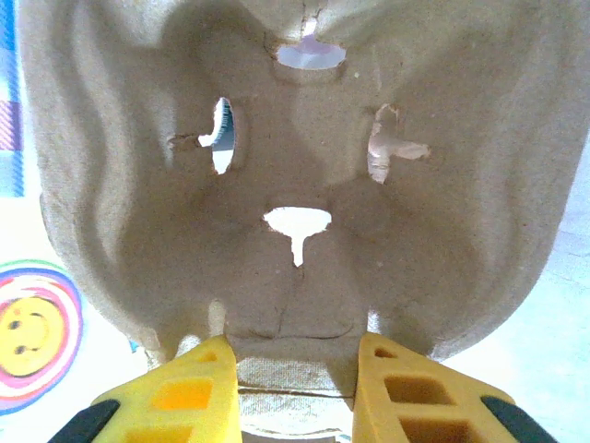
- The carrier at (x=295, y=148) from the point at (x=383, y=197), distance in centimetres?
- 3.3 cm.
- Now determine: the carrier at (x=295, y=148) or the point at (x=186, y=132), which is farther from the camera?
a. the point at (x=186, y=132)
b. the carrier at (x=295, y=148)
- b
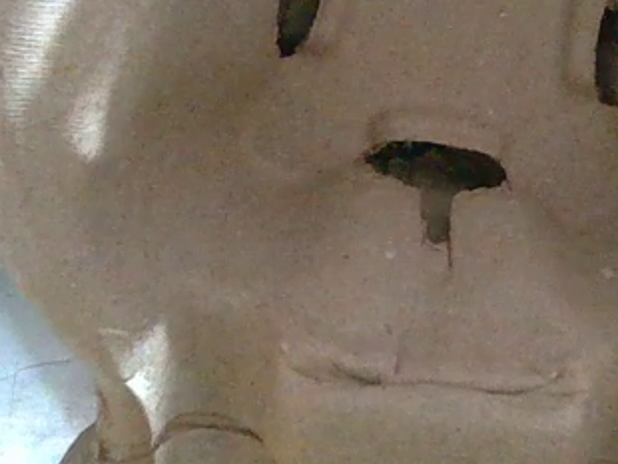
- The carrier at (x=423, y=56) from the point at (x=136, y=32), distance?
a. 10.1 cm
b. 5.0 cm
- b
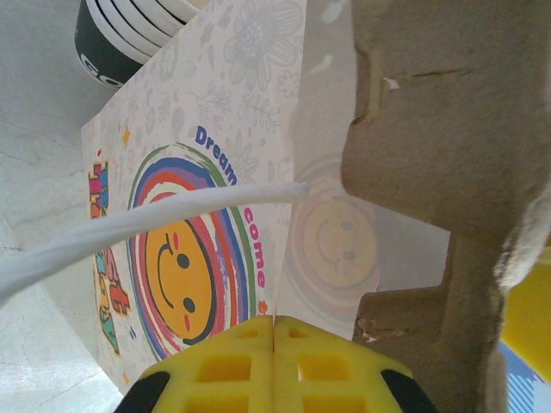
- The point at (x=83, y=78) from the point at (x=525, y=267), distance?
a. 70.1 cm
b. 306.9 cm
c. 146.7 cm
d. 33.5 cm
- d
